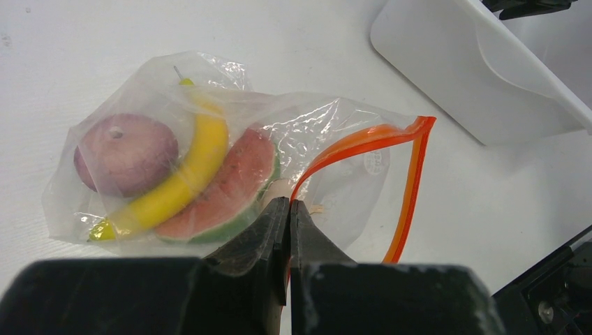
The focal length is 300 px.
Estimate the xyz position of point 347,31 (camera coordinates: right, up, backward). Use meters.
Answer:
(0.064, 0.189, -0.407)

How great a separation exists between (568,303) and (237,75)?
0.55 m

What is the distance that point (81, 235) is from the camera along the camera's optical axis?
0.25 m

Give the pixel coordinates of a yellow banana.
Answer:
[188, 174]

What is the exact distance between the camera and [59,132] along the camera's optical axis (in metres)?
0.27

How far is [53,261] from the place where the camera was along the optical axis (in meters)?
0.03

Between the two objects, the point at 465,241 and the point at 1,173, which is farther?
the point at 465,241

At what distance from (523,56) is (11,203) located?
1.567ft

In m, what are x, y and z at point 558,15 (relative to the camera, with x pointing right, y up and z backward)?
(0.463, 0.280, -0.539)

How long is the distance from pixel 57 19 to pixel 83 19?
0.067 ft

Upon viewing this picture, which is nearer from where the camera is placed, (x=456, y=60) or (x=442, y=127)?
(x=456, y=60)

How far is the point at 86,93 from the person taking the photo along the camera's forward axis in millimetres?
280

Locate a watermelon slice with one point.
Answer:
[234, 178]

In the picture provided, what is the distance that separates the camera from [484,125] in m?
0.41

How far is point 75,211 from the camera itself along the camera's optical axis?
0.25 metres

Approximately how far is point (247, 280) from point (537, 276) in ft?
1.76

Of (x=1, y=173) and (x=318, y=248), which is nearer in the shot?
(x=318, y=248)

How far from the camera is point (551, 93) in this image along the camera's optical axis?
1.008 feet

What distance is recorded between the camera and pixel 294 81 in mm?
362

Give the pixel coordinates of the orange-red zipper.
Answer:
[370,137]
